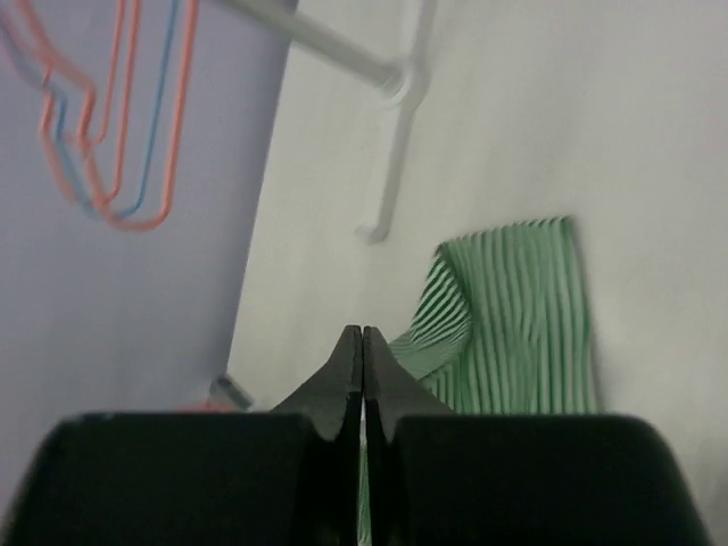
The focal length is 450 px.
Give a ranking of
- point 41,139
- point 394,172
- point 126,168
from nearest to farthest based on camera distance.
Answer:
point 394,172 → point 41,139 → point 126,168

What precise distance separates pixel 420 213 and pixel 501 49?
0.18 m

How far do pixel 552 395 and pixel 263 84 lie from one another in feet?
2.20

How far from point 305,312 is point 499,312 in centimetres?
31.5

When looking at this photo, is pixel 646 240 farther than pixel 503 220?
No

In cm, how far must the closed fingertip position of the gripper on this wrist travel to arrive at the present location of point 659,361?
27.1

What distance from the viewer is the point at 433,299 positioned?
0.46 metres

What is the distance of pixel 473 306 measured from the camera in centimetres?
42.5

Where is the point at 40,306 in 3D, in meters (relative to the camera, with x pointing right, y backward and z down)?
(-0.475, -0.638, 0.041)

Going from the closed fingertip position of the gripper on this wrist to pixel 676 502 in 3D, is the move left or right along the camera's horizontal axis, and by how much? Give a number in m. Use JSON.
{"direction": "right", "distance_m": 0.023}

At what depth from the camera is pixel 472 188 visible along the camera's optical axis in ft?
1.46

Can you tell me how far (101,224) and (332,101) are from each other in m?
0.39

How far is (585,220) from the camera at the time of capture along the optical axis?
1.184ft

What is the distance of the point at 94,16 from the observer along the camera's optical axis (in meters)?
0.59

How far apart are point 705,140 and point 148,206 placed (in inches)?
27.56

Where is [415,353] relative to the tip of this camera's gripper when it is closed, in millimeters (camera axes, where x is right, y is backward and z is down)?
(50, -310, 58)

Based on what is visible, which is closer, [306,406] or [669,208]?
[306,406]

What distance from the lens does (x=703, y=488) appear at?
293mm

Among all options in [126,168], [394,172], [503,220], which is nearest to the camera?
[503,220]

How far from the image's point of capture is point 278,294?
69.9 centimetres

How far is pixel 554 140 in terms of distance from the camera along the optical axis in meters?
0.38

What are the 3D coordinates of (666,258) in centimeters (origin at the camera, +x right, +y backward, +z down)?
(21.4, -31.7, -1.4)

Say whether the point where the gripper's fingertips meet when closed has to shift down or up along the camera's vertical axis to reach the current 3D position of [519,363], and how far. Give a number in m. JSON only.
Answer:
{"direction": "down", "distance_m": 0.056}

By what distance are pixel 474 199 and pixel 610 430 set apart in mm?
426

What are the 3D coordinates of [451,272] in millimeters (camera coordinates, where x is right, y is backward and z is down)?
(81, -440, -5)

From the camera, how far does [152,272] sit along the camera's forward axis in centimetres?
72.9

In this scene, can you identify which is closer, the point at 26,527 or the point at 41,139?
the point at 26,527
